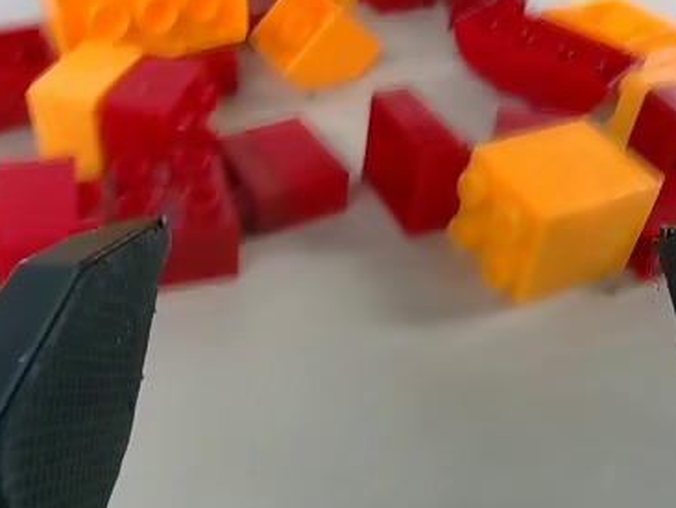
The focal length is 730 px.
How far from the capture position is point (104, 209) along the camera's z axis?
180mm

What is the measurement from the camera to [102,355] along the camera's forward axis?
0.079m

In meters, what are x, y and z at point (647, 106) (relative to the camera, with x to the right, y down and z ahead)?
(0.093, -0.044, 0.212)

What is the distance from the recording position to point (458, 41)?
0.269 m

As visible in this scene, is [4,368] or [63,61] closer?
[4,368]

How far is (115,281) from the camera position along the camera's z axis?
83 mm

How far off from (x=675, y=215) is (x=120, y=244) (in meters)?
0.165

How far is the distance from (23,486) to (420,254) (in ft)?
0.487

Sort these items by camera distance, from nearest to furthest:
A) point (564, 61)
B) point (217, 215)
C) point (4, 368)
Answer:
point (4, 368) < point (217, 215) < point (564, 61)

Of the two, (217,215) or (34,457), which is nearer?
(34,457)

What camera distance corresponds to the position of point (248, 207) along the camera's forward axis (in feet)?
0.647

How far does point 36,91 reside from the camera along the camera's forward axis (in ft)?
0.641

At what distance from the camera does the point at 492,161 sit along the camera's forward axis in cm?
18.4

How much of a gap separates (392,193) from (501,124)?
0.134 ft

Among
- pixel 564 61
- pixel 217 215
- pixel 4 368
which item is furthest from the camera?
pixel 564 61

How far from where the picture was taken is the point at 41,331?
0.067m

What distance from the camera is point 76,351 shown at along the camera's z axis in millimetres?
72

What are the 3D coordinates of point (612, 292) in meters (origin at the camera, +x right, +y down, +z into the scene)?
(0.073, 0.010, 0.192)

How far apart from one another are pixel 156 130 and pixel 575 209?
0.109 meters

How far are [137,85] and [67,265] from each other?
5.23 inches

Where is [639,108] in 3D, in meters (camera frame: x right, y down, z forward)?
(0.091, -0.044, 0.215)

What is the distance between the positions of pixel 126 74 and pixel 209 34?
5.0 cm

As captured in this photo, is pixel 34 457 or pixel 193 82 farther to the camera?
pixel 193 82
